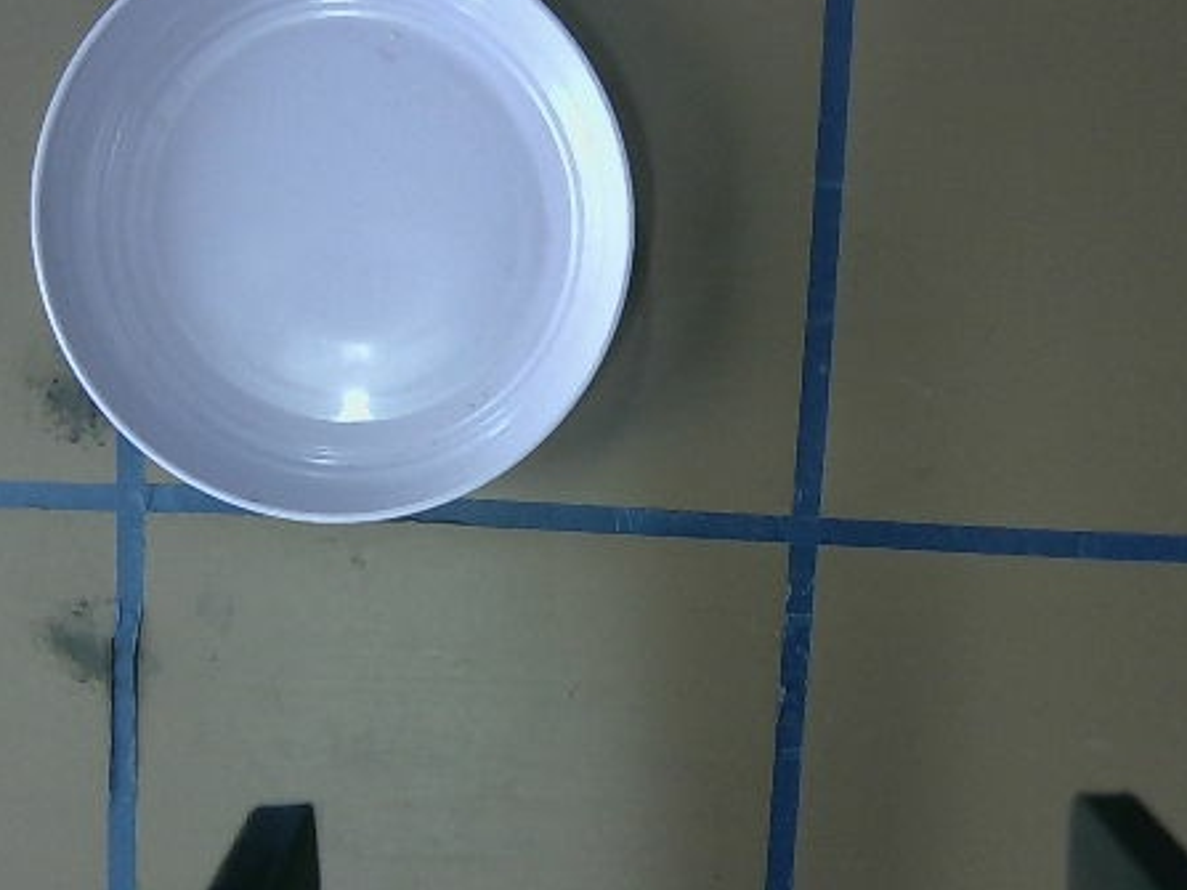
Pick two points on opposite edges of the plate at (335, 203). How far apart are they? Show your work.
True size ≈ 19.8 cm
Opposite edges: (33, 216), (630, 216)
Size in pixels = 630 − 33 = 597 px
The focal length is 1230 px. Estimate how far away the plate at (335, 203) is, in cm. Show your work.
Distance = focal length × true size ÷ size in pixels = 1230 × 19.8 ÷ 597 = 40.8 cm
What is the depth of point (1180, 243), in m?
0.427
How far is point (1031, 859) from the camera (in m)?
0.444
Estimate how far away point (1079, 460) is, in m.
0.433
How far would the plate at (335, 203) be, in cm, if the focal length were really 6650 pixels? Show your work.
Distance = focal length × true size ÷ size in pixels = 6650 × 19.8 ÷ 597 = 220.6 cm
